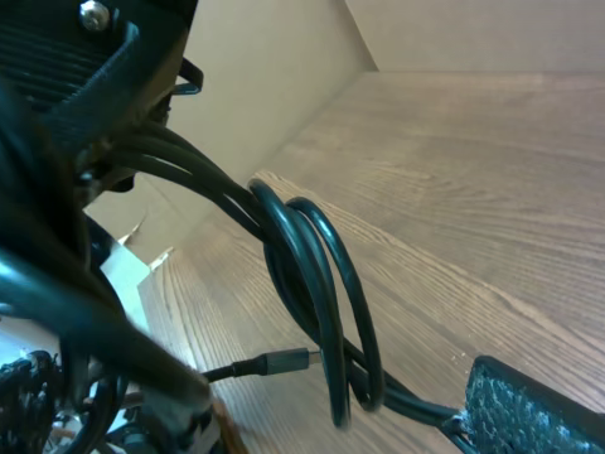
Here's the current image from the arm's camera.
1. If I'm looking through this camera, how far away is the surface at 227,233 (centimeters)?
around 91.3 cm
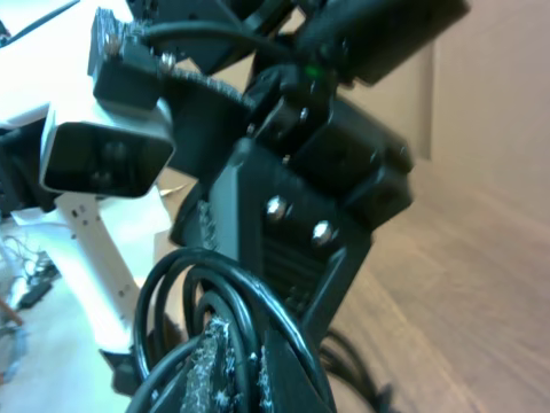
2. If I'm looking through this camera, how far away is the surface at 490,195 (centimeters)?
around 88.0 cm
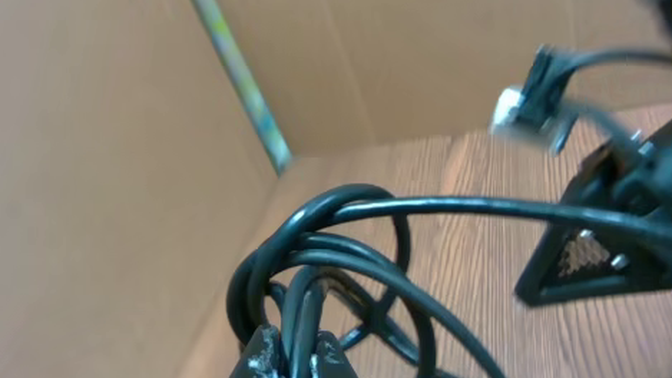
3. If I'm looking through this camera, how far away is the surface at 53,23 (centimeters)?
around 57.5 cm
